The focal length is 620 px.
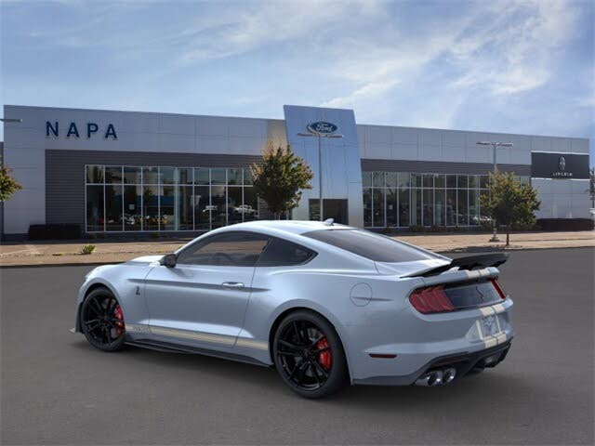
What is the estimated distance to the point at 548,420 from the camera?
4520 millimetres

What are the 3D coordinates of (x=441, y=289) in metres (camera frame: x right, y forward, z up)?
(1.11, 4.78, -0.51)

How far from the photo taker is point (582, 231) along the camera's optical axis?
45.1 metres

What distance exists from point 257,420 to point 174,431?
61 centimetres

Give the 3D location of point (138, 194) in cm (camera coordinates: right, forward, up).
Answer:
(-927, 3612, 166)

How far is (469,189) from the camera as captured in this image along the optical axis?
1804 inches

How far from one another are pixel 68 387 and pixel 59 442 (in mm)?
1390

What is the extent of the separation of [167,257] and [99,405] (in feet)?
5.50

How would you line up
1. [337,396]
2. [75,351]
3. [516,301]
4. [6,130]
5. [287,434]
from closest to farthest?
[287,434] < [337,396] < [75,351] < [516,301] < [6,130]

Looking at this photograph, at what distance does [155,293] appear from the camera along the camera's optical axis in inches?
242

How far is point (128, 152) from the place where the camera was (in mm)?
35750

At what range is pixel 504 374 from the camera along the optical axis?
228 inches

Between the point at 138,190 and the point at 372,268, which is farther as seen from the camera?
the point at 138,190

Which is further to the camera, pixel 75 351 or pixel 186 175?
pixel 186 175

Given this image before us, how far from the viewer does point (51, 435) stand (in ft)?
13.8

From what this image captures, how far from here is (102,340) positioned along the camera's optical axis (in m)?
6.80

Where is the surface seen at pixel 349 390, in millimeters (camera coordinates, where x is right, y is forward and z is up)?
(438, 5246, -1426)

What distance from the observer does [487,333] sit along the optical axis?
4.98 meters

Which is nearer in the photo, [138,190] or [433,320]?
[433,320]

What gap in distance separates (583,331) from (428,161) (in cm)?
3693

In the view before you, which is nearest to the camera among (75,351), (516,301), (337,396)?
(337,396)

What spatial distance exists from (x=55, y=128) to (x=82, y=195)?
3.95m

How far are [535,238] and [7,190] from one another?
27768 mm
